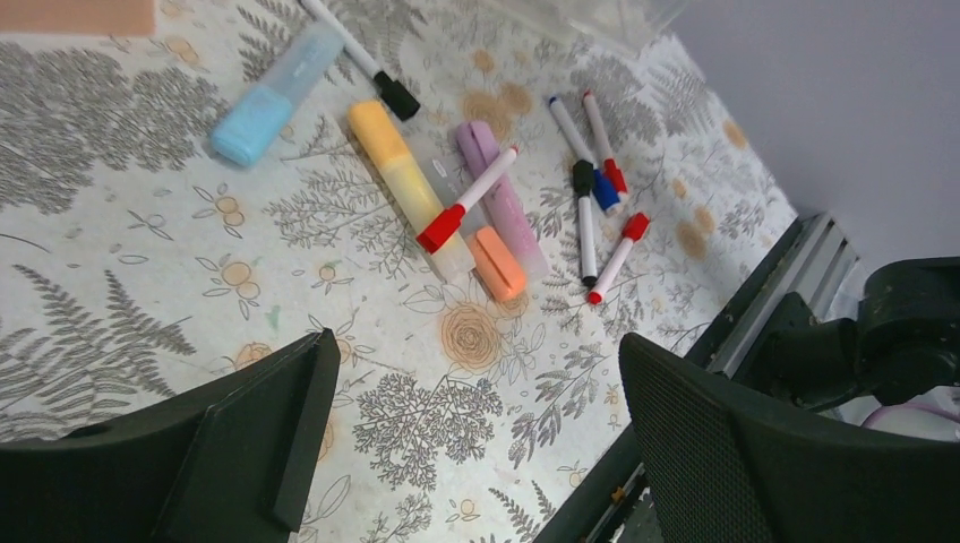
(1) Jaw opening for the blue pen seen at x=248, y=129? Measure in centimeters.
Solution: Around 2.4cm, I'd say.
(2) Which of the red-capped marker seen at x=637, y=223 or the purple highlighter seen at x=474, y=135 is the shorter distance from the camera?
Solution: The purple highlighter, I think.
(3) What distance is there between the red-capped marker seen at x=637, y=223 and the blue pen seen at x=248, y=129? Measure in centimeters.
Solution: They're about 28.5cm apart.
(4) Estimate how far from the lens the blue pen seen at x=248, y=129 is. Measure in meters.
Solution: 0.240m from the camera.
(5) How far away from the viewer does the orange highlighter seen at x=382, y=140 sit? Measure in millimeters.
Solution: Maybe 282mm.
